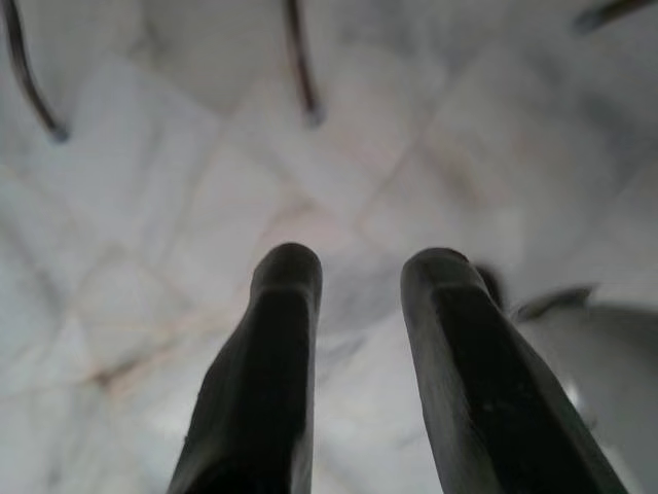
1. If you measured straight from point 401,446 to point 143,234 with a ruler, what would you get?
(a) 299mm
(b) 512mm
b
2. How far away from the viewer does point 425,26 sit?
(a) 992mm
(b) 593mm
b
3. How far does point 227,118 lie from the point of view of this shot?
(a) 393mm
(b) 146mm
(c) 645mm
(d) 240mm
c
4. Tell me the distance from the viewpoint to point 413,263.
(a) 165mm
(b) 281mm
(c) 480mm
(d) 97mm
d
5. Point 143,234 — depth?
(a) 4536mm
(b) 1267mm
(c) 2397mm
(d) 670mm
d
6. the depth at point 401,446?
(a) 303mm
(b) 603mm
b
